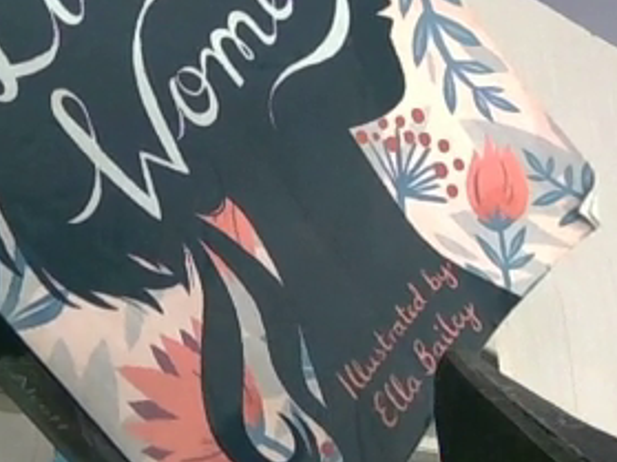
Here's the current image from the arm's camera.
(1) Does the spot at pixel (82,162) lie farther from the camera than the spot at pixel (520,120)? (Y/N)
Solution: N
(2) What's the distance from my viewpoint to the spot at pixel (423,427)? Tell me briefly.
Solution: I'd estimate 0.177 m.
(3) Checking: how far is the spot at pixel (25,127) from my camera right now? Tell me briefly.
Solution: About 0.142 m.
(4) What's the 3D distance the spot at pixel (423,427) to the spot at pixel (178,427)? Tell me briefly.
Solution: The distance is about 0.057 m.
